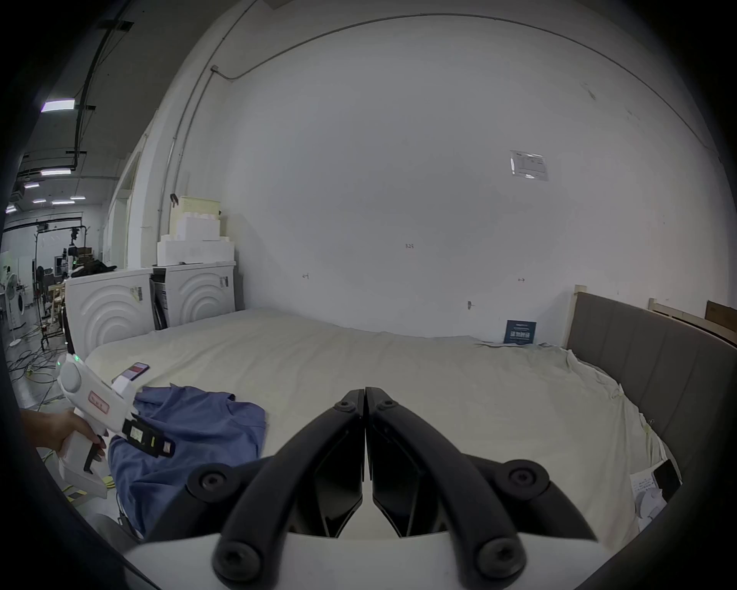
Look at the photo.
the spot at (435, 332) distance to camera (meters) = 1.14
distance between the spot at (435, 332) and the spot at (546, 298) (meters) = 0.65
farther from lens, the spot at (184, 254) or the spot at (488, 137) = spot at (184, 254)
